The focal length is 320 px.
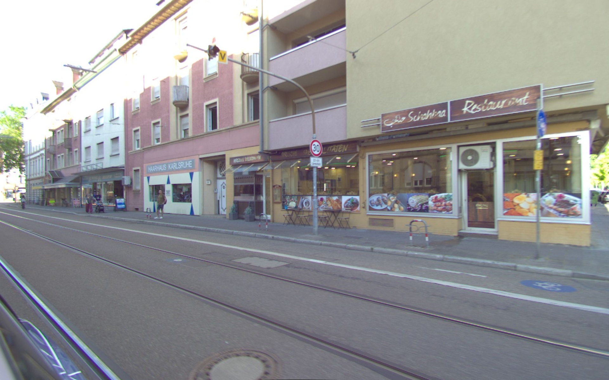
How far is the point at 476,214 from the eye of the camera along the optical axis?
9931mm

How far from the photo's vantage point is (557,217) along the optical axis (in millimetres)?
8111

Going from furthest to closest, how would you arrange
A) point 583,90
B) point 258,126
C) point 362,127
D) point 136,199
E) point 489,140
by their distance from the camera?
1. point 136,199
2. point 258,126
3. point 362,127
4. point 489,140
5. point 583,90

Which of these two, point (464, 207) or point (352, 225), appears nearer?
point (464, 207)

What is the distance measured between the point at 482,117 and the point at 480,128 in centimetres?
55

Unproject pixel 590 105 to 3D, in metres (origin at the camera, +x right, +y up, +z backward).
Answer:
(6.82, 1.91, -7.43)

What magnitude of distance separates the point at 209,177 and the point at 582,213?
17.2 metres

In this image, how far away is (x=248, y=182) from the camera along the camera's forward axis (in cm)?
1642

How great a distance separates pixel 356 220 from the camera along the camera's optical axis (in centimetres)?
1213

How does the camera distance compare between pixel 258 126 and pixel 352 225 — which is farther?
pixel 258 126

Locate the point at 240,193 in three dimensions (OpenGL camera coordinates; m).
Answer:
(-3.30, -0.28, -17.58)

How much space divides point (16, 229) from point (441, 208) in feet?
60.3

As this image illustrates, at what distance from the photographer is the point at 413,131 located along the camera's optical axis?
1040 cm

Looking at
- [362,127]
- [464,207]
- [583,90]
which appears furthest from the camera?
[362,127]

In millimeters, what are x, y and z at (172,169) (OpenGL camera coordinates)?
(-8747, 1305, -21664)

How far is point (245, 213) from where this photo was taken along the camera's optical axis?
54.0 ft

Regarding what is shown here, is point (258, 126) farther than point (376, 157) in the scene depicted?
Yes

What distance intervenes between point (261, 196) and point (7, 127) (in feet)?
215

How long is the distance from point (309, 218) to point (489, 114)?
7720 millimetres

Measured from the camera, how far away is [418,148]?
10541 mm

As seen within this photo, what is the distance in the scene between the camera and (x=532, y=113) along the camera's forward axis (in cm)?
810

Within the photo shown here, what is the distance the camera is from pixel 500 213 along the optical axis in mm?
9069

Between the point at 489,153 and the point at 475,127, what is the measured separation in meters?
0.85
